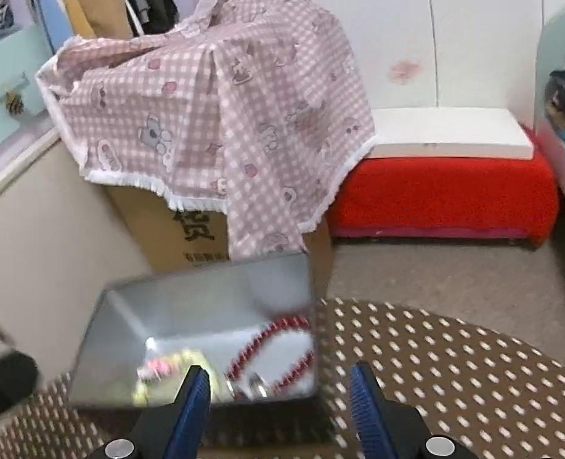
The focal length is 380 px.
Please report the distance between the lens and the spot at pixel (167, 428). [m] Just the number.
0.079

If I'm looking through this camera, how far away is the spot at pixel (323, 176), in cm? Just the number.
97.1

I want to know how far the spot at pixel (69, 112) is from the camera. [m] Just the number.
0.755

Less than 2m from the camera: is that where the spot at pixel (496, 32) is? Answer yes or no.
Yes.

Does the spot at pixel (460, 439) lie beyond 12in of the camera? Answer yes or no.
No.

